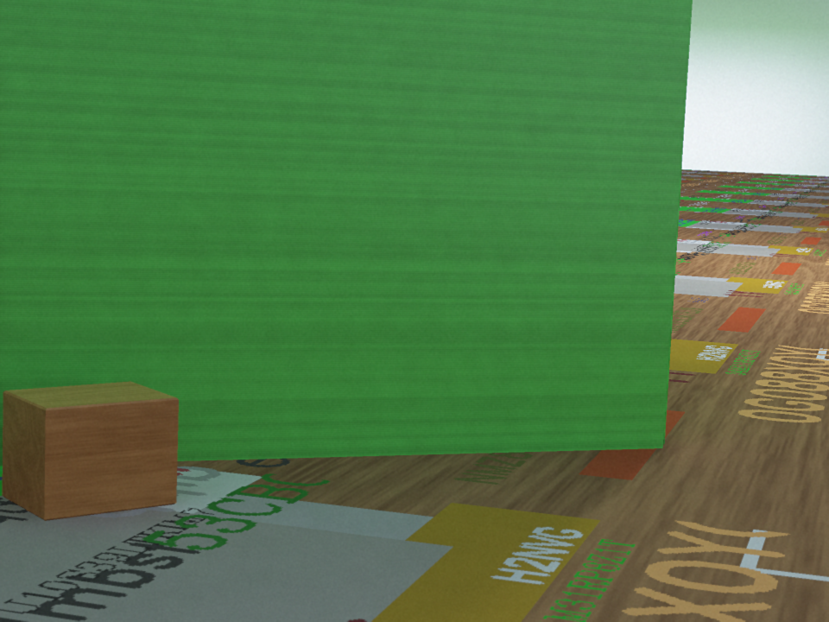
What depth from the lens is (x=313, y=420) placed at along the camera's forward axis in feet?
1.532

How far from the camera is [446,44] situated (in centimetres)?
46.4

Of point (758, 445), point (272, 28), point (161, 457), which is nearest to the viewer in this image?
point (161, 457)

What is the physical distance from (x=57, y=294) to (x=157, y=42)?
3.07 inches

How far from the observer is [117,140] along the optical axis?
43.8 centimetres

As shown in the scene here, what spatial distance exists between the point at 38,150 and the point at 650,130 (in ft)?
0.628

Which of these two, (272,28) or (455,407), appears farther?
(455,407)

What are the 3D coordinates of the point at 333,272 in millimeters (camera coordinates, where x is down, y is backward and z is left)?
(-12, -463, 25)

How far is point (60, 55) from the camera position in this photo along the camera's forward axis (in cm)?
43.0

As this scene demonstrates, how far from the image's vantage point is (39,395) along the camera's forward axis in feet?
1.301

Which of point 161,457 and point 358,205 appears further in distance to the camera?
point 358,205

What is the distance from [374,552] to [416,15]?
0.175 metres

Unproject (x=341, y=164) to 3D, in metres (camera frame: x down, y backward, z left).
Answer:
(-0.044, -0.459, 0.022)

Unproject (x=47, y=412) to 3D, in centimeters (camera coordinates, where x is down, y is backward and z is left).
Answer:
(2.5, -38.0, 9.1)

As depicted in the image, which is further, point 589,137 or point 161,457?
point 589,137

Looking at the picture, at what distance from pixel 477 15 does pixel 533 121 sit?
37 mm

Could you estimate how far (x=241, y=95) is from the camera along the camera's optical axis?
447 millimetres

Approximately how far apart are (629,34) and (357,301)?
0.121 m

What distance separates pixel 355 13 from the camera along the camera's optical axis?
0.454 meters

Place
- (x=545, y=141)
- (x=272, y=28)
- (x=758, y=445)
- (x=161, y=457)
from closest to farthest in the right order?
1. (x=161, y=457)
2. (x=272, y=28)
3. (x=545, y=141)
4. (x=758, y=445)

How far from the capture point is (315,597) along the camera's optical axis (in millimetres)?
331

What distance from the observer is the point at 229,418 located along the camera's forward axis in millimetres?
459
